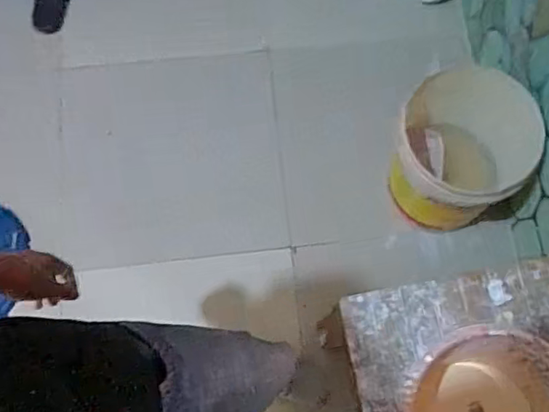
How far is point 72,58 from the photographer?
1.767 metres

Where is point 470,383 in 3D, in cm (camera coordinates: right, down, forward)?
(31.8, 28.7, 85.9)

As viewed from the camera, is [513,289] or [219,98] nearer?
[513,289]

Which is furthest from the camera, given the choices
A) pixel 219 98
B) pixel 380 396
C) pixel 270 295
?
pixel 219 98

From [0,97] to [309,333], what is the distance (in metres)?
1.197

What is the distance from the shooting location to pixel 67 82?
1.770 m

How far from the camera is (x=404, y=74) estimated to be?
1606mm

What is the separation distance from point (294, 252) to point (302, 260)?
1.24 inches

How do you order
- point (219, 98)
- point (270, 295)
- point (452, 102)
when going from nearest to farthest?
point (452, 102)
point (270, 295)
point (219, 98)

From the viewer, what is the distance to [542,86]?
116.5 cm

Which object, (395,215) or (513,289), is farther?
(395,215)

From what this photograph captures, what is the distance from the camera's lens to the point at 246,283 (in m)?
1.466

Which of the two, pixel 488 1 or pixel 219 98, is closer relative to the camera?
pixel 488 1

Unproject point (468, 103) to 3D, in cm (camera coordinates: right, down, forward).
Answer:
(46.1, -24.4, 130.0)

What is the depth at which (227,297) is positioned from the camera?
1.461 metres

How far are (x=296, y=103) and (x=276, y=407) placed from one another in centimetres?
87.7

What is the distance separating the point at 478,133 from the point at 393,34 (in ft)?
1.636

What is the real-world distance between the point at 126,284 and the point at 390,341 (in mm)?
789

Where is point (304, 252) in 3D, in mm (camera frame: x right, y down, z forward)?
(80, 126, 1474)

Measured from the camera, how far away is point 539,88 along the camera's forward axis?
3.855ft

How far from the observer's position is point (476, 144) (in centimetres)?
133.3

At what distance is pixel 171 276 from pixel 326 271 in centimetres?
40.8

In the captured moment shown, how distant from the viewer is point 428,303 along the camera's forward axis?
955 mm
